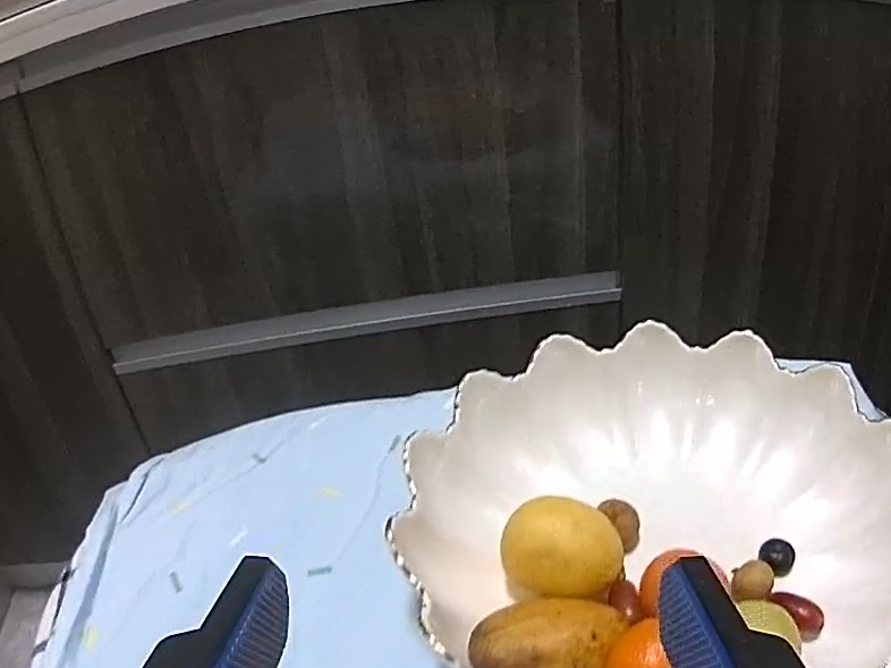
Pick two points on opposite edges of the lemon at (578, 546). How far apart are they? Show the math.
Physical size ≈ 5.8 cm
Endpoints: (500, 546), (621, 546)
Size in pixels = 621 − 500 = 121 px
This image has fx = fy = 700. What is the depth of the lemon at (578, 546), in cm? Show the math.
Depth = focal length × physical size ÷ size in pixels = 700 × 5.8 ÷ 121 = 33.6 cm
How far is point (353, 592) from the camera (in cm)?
37.2
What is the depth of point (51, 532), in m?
0.868
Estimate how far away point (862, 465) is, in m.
0.351
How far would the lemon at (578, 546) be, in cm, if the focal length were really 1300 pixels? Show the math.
Depth = focal length × physical size ÷ size in pixels = 1300 × 5.8 ÷ 121 = 62.3 cm
